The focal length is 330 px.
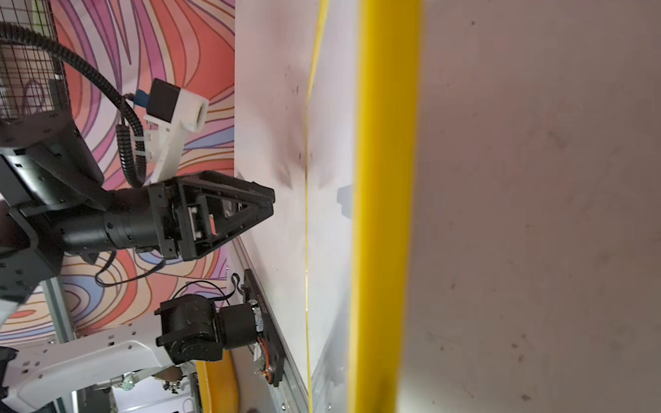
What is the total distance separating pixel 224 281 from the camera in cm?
82.4

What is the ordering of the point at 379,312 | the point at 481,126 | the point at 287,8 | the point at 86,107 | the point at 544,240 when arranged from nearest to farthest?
the point at 379,312 → the point at 544,240 → the point at 481,126 → the point at 287,8 → the point at 86,107

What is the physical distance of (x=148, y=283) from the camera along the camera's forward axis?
74.3cm

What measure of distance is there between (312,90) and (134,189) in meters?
0.19

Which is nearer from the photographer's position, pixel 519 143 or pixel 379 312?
pixel 379 312

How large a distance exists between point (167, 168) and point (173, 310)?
0.25 meters

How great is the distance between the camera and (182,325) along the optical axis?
0.45m

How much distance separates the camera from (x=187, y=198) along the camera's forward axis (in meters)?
0.28

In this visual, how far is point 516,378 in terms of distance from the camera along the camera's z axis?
5.99 inches

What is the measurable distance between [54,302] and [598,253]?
86.4 centimetres

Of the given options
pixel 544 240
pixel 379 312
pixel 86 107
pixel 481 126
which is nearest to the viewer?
pixel 379 312

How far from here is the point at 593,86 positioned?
126 mm

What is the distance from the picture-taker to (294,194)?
0.38 meters

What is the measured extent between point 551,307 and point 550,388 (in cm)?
3.2

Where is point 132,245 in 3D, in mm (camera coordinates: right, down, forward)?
(-193, 35, 307)

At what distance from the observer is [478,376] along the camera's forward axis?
6.69 inches

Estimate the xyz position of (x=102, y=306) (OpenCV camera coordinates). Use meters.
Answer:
(-0.531, 0.218, 0.717)

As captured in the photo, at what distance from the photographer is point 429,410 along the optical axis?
0.663 ft

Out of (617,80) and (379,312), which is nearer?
(379,312)

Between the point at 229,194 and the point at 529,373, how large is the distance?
0.25 meters

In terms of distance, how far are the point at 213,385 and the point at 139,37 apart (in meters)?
0.70

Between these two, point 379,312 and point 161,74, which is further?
point 161,74

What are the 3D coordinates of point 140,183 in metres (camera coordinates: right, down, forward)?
(-0.184, -0.020, 0.310)
